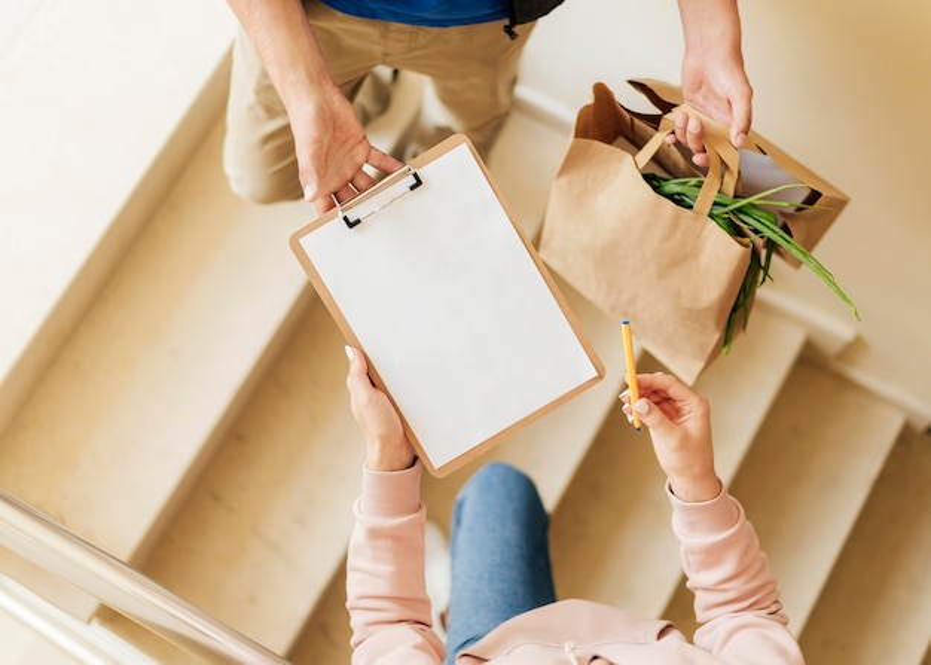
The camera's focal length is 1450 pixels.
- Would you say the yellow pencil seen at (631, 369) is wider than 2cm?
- No
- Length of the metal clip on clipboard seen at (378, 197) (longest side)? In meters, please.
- Around 0.091m
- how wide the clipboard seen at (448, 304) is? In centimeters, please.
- Around 20.3cm
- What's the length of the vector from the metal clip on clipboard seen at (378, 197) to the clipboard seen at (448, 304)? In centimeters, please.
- Around 13.2cm
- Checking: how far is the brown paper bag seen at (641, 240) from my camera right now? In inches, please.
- Around 66.1in
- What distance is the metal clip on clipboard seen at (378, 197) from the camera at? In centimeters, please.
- Around 148.7cm
